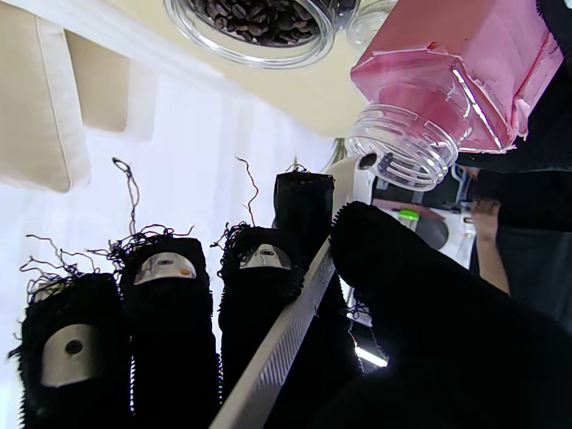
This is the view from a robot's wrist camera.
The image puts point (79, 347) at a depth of 59 mm.
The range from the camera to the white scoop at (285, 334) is 71 mm.
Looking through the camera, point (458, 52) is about 133 mm away.
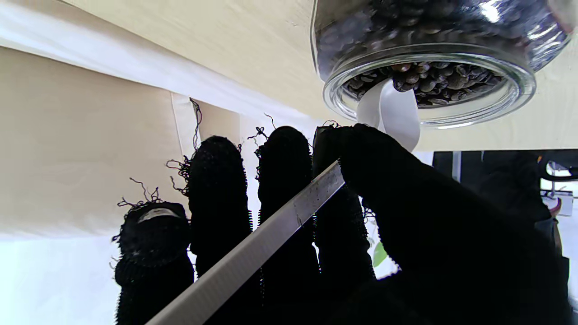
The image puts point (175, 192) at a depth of 371 mm.
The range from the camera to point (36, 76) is 282 mm.
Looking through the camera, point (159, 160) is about 360 mm away.
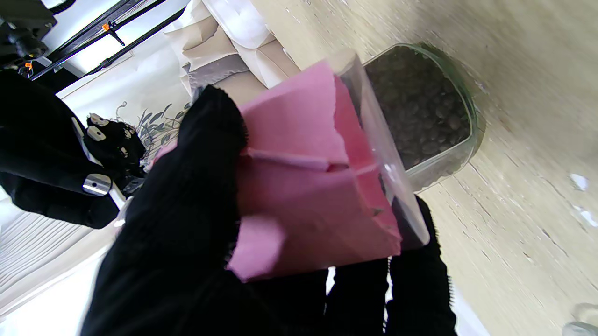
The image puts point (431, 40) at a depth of 179 mm.
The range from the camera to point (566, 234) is 161 mm.
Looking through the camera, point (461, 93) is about 166 mm away.
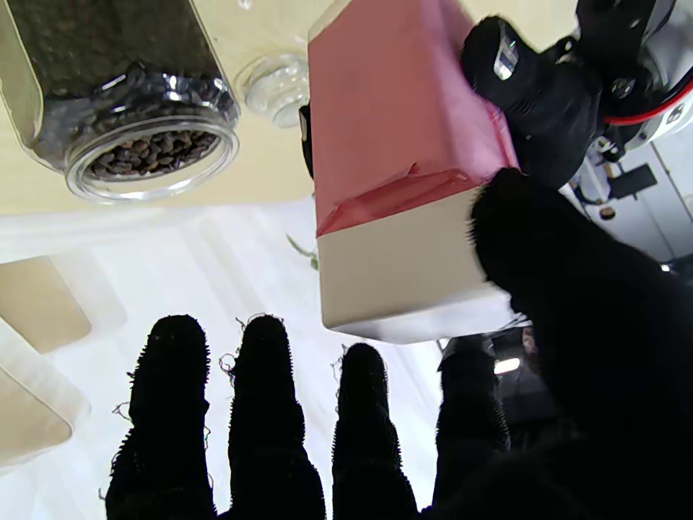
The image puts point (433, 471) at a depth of 929 mm.
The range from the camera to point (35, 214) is 517 mm.
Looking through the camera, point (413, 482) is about 861 mm away.
